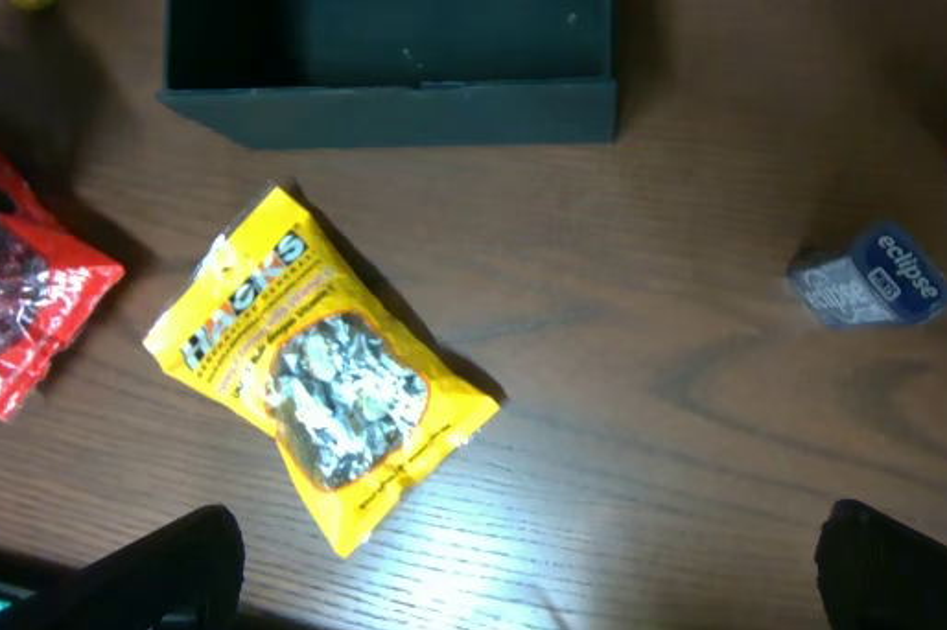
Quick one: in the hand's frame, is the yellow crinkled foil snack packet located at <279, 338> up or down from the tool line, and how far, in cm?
6 cm down
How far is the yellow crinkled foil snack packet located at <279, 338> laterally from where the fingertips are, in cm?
12 cm to the left
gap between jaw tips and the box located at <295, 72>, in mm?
about 318 mm
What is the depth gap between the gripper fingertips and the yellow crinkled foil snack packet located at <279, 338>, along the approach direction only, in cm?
about 19 cm
